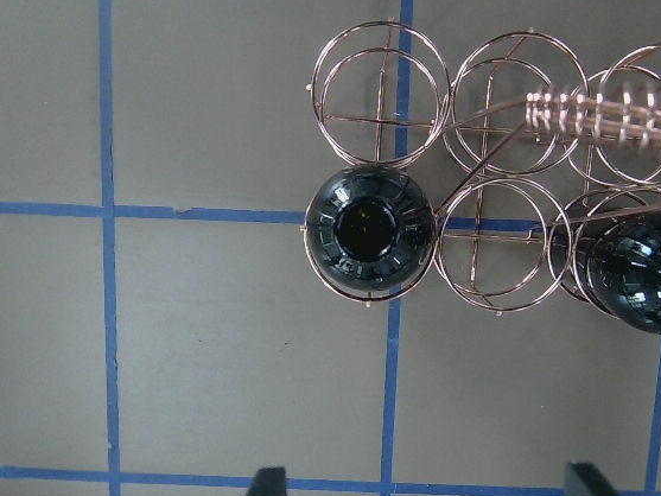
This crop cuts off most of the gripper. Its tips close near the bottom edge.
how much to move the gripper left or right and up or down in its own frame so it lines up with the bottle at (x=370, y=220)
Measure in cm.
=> Left: 1.6 cm, up: 7.8 cm
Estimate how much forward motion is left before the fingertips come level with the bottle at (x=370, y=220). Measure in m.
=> 0.055 m
